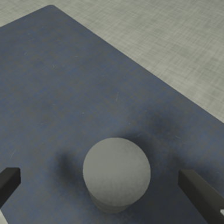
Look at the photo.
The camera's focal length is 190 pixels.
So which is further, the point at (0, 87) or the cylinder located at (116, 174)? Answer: the point at (0, 87)
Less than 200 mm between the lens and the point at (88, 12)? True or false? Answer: false
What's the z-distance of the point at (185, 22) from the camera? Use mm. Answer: around 337 mm
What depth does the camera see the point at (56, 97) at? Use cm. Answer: around 24.3 cm
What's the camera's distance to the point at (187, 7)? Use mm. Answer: around 363 mm
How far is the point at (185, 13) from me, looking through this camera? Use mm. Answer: around 353 mm
